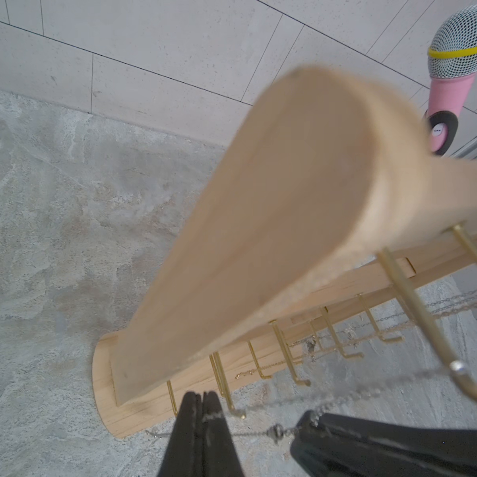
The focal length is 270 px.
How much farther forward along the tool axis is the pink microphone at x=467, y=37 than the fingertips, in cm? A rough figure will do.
23 centimetres.

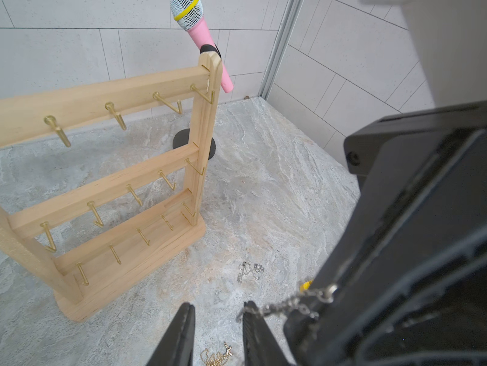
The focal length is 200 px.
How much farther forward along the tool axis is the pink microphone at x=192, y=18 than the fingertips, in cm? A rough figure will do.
35 centimetres.

